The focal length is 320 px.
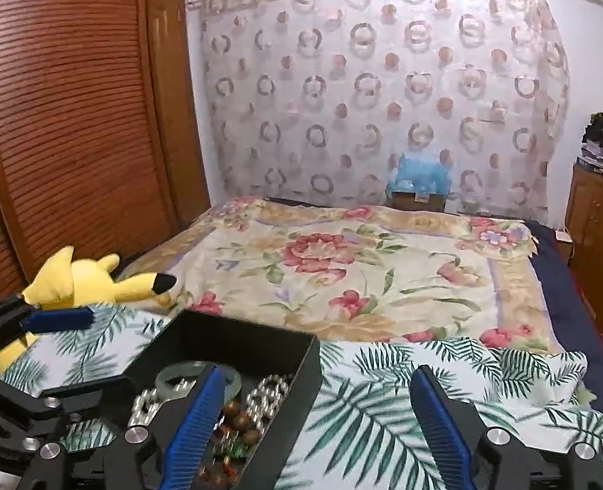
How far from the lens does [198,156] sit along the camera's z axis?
2246 millimetres

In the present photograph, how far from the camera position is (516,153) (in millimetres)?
1520

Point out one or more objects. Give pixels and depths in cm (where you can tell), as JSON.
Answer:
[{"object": "black open box", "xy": [277, 355], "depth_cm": 24.1}, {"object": "louvred wardrobe", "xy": [57, 120]}, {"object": "pale green bangle", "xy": [173, 373]}, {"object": "yellow Pikachu plush", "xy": [78, 277], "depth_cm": 62.4}]

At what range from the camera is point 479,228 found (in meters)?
1.12

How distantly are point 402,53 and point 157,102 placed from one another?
4.378ft

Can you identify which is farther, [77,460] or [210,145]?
[210,145]

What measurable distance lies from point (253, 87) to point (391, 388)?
212.4 cm

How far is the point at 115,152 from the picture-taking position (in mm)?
1028

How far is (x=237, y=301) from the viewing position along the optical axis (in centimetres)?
84.4

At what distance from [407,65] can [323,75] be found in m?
0.50

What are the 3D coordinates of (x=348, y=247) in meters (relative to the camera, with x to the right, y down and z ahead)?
(0.158, 0.006, 1.093)

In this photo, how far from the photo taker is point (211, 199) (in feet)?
8.02

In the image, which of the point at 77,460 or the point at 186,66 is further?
the point at 186,66

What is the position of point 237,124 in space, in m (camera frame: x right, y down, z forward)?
(-0.447, -0.849, 2.110)

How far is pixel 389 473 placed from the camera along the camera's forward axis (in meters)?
0.17

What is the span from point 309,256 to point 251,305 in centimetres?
30.8

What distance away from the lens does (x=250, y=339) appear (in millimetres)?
247

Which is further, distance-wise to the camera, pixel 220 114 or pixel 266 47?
pixel 220 114
